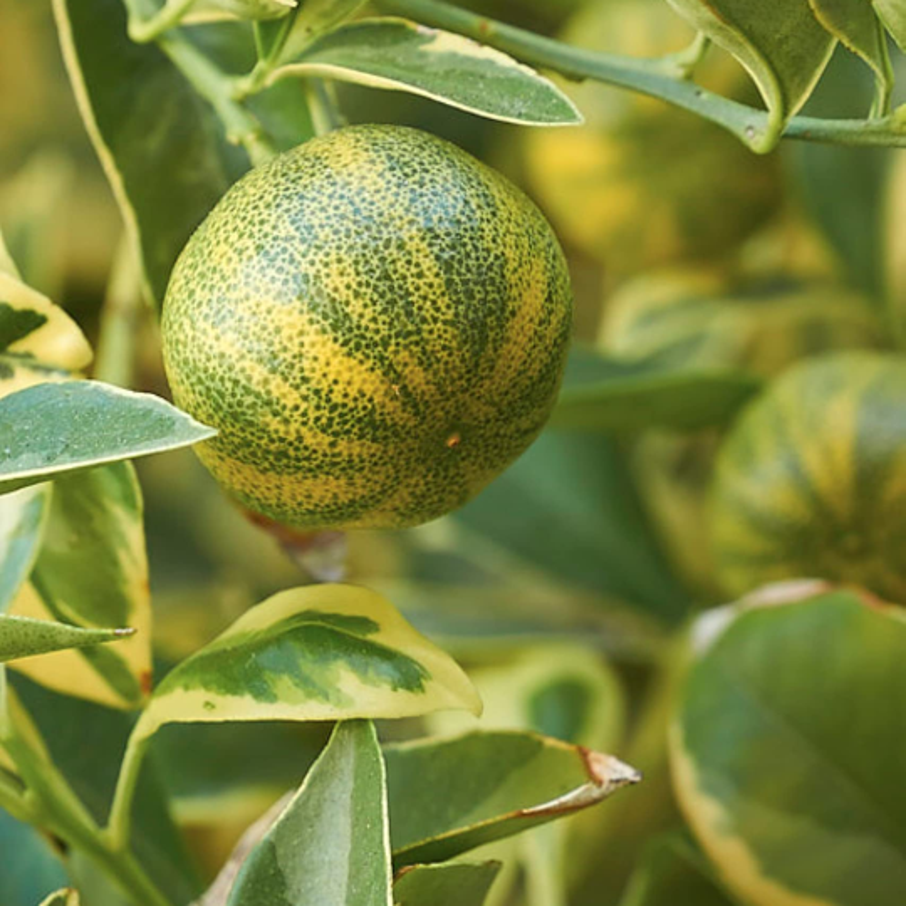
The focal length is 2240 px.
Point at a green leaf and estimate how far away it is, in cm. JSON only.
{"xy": [311, 666], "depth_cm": 20.3}
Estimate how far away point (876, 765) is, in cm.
25.5
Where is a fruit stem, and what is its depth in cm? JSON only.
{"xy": [218, 98], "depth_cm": 22.4}
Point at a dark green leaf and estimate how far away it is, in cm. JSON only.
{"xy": [433, 69], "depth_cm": 20.6}
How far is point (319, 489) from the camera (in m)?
0.201
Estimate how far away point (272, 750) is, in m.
0.335
